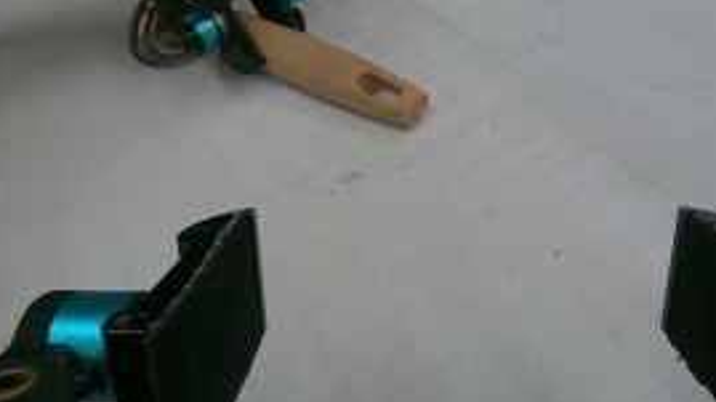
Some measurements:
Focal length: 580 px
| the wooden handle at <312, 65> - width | 2.2 centimeters |
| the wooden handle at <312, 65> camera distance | 25.2 centimeters |
